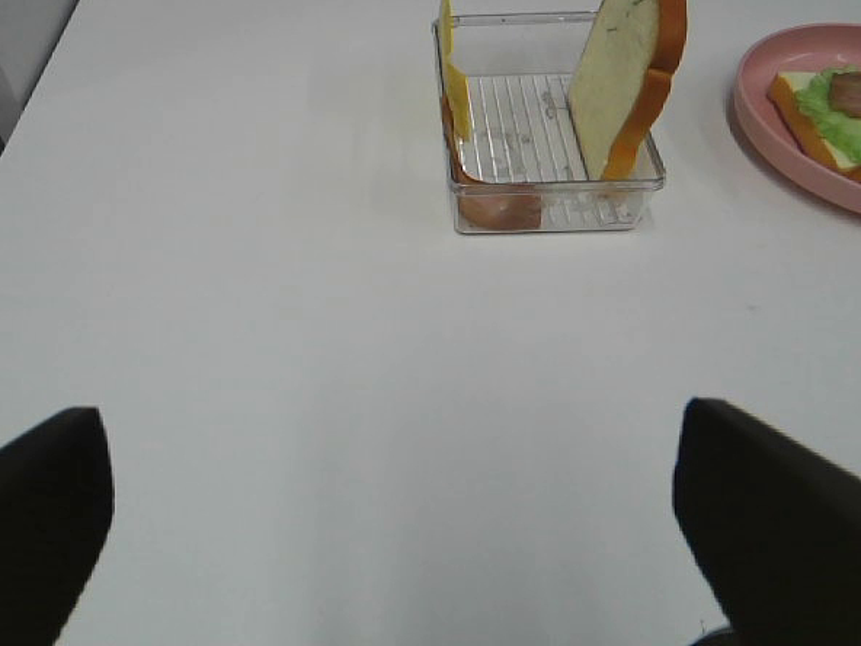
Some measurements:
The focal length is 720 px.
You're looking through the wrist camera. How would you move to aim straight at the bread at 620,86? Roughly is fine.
Shift it 15 centimeters to the right and 2 centimeters up.
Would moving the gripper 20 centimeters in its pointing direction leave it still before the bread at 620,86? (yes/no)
yes
